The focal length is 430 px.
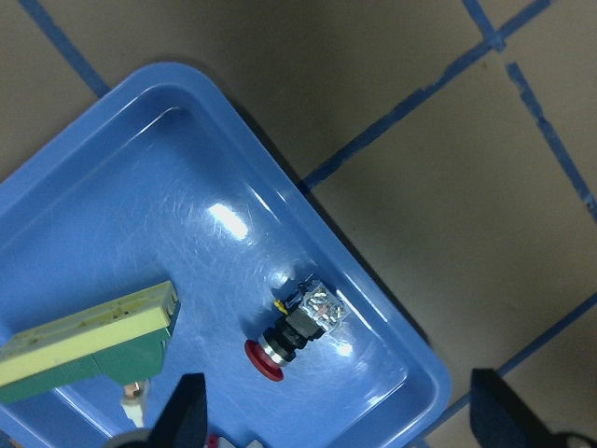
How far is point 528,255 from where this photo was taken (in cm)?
35.4

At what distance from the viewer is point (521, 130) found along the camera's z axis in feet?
1.080

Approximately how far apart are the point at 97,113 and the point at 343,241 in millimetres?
189

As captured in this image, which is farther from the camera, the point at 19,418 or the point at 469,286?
the point at 469,286

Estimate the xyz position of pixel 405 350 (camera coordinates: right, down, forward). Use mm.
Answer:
(80, 96, 332)

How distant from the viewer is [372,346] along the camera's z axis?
354 mm

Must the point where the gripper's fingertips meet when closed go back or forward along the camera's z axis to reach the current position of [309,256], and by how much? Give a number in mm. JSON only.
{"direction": "forward", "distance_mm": 168}

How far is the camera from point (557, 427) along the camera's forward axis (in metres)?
0.400

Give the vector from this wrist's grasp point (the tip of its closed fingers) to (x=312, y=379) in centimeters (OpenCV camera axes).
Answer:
(-0.4, 6.8, 19.3)

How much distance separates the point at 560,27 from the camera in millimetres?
315

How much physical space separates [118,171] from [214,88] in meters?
0.091

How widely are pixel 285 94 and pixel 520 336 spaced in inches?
11.08

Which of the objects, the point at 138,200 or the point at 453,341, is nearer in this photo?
the point at 138,200

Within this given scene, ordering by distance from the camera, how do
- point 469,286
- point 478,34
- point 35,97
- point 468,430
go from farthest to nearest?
point 468,430
point 469,286
point 478,34
point 35,97

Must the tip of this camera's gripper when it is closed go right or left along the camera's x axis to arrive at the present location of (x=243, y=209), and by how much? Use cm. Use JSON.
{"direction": "left", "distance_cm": 5.4}

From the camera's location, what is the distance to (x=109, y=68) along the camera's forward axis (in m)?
0.284

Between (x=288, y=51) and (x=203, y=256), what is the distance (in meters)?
0.157

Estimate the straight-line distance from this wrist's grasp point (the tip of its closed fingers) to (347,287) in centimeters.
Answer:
15.8

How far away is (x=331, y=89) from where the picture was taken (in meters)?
0.305

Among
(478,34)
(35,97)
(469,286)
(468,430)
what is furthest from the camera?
(468,430)

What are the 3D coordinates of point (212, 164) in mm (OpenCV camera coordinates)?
(-63, -43, 305)

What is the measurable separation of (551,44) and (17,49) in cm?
36.8

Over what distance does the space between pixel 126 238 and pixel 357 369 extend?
0.209 meters

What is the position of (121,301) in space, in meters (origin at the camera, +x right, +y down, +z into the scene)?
(-0.127, 0.054, 0.307)

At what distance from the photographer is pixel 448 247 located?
1.129 ft

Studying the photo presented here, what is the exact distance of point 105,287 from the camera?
1.030 feet

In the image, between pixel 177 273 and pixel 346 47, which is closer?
pixel 346 47
